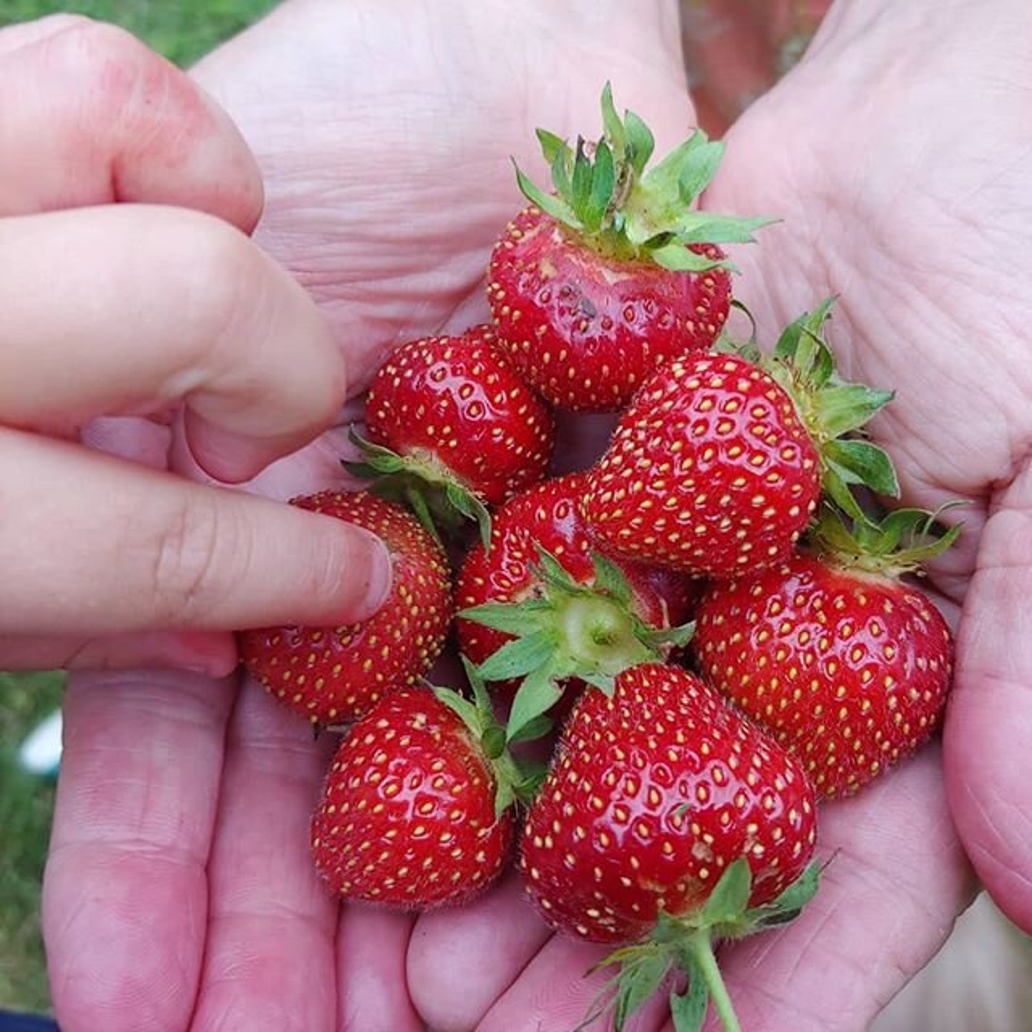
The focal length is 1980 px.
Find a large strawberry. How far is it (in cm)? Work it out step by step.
Location: (668, 832)
Endpoints: (658, 665), (681, 1026)
Size in pixels = √((681 − 658)² + (1026 − 665)²) = 362 px
Real size ≈ 4.1 cm
Distance = focal length × real size / size in pixels = 1980 × 4.1 / 362 = 22.4 cm
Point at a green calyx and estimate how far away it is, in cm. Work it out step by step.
Location: (636, 192)
Endpoints: (516, 166), (752, 241)
Size in pixels = √((752 − 516)² + (241 − 166)²) = 248 px
Real size ≈ 3.1 cm
Distance = focal length × real size / size in pixels = 1980 × 3.1 / 248 = 24.8 cm
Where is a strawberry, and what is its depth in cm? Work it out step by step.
Location: (613, 266)
Endpoints: (552, 402), (697, 131)
Size in pixels = √((697 − 552)² + (402 − 131)²) = 307 px
Real size ≈ 3.8 cm
Distance = focal length × real size / size in pixels = 1980 × 3.8 / 307 = 24.5 cm
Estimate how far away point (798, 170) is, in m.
0.289
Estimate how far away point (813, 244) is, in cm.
28.0
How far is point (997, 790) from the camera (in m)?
0.233
